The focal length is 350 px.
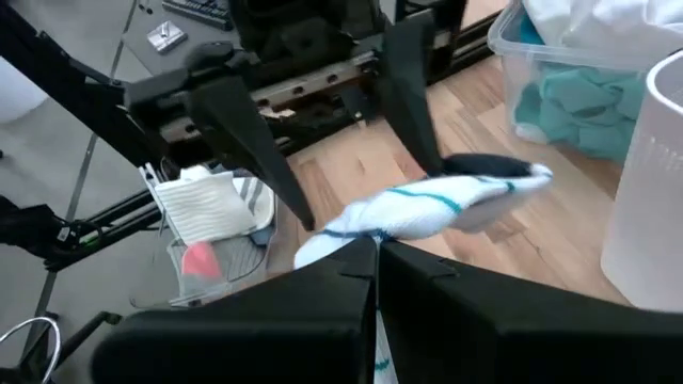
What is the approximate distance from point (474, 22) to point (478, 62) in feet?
0.289

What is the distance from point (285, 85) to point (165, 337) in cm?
16.9

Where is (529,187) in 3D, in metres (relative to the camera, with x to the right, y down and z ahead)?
(0.067, -0.002, 0.122)

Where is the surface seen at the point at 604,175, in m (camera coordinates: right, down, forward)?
(0.294, -0.020, 0.384)

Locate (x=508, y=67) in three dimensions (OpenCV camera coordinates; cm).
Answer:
(18.3, -13.9, 37.8)

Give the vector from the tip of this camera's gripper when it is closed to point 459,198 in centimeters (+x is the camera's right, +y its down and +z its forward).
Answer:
(2.7, -1.7, 0.2)

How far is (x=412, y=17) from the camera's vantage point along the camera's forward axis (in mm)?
172

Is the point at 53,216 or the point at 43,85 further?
the point at 53,216

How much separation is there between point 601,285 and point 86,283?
90.22 inches

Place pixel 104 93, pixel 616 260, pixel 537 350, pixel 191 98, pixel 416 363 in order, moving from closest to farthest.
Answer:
pixel 537 350
pixel 416 363
pixel 191 98
pixel 616 260
pixel 104 93

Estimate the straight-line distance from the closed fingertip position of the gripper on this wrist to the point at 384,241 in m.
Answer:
0.010

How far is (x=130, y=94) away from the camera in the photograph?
0.159m

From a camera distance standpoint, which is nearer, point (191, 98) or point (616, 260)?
point (191, 98)

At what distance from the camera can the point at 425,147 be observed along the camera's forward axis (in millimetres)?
155

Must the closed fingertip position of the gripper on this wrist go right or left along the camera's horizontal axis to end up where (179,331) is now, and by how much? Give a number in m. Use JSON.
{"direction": "left", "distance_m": 0.028}

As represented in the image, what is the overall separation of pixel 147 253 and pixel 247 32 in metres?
2.003

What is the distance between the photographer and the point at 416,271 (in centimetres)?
6.8

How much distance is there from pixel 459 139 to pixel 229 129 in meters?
0.392

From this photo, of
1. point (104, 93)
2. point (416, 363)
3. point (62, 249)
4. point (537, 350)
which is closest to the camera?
point (537, 350)

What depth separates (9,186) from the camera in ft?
9.424

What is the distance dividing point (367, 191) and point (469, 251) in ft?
0.520

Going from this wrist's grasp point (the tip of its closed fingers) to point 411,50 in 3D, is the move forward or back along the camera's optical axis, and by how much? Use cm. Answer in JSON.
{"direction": "forward", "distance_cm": 6.3}

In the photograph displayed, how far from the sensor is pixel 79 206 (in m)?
2.357

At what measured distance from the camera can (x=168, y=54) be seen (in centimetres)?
80.4

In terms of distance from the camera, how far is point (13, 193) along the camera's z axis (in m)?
2.776

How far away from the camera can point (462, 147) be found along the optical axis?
0.472 m

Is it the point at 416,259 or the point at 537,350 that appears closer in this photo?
the point at 537,350
